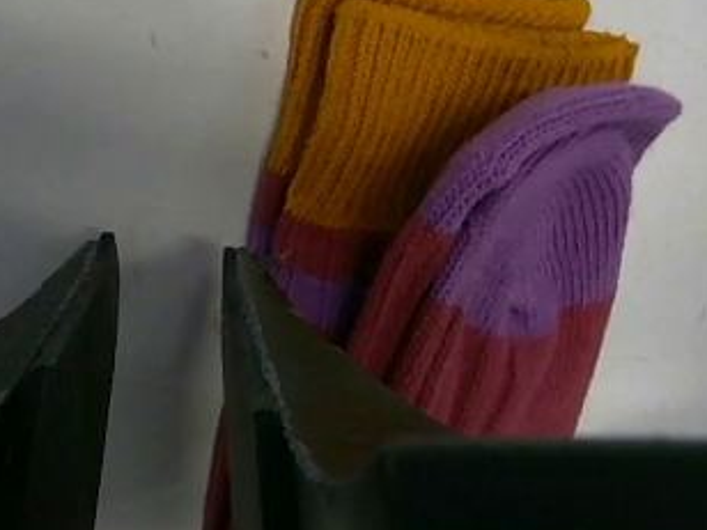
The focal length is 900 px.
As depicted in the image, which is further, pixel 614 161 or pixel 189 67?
pixel 614 161

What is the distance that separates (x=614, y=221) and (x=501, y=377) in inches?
1.47

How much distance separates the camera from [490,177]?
0.495ft

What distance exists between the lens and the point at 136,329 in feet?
0.520

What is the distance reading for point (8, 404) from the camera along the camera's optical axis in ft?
0.260

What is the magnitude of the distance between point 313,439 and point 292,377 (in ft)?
0.064

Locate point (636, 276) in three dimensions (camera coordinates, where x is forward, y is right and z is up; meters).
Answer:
(0.249, 0.072, -0.002)

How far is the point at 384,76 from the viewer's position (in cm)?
15.8

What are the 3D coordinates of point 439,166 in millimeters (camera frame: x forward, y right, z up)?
(169, 15, 18)

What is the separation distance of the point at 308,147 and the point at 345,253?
2.1cm

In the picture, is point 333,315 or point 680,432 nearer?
point 333,315

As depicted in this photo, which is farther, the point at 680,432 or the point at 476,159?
the point at 680,432

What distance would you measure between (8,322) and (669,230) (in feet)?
0.638

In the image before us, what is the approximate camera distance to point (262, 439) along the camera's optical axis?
79 mm

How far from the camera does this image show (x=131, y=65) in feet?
0.468

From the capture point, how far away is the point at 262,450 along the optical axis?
77mm

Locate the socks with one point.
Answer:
[483,209]

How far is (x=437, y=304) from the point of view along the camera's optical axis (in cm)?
15.7
